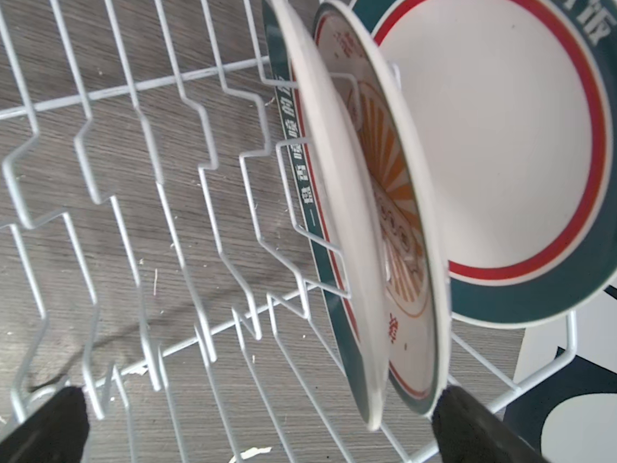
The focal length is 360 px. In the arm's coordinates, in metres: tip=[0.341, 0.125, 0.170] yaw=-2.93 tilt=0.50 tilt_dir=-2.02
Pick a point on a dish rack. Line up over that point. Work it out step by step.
Dish rack: at (293, 306)
Going straight down, the gripper lands at: (195, 258)
Gap right in the image ≈ 0.072 m
Gap up in the image ≈ -0.039 m
Image right, in the arm's axes = (cos(yaw), sin(yaw)) = (cos(-2.93), sin(-2.93)) = (-0.978, -0.210)
Image up, in the arm's axes = (-sin(yaw), cos(yaw)) = (0.210, -0.978)
Move = gap right × image right + gap up × image up = 0.072 × (-0.978, -0.210) + (-0.039) × (0.210, -0.978) = (-0.079, 0.023) m
Target = tip + move = (0.341, 0.125) + (-0.079, 0.023) = (0.262, 0.148) m
Distance to move = √((-0.079)² + 0.023²) = 0.082 m
Already lined up (within 0.02 m)? 0.082 ≥ 0.02, so no
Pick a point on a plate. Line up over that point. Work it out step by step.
Plate: at (506, 33)
Going straight down, the gripper lands at: (195, 258)
Gap right in the image ≈ 0.103 m
Gap up in the image ≈ 0.106 m
Image right, in the arm's axes = (cos(yaw), sin(yaw)) = (cos(-2.93), sin(-2.93)) = (-0.978, -0.210)
Image up, in the arm's axes = (-sin(yaw), cos(yaw)) = (0.210, -0.978)
Move = gap right × image right + gap up × image up = 0.103 × (-0.978, -0.210) + 0.106 × (0.210, -0.978) = (-0.078, -0.125) m
Target = tip + move = (0.341, 0.125) + (-0.078, -0.125) = (0.263, 0.000) m
Distance to move = √((-0.078)² + (-0.125)²) = 0.147 m
Already lined up (within 0.02 m)? 0.147 ≥ 0.02, so no
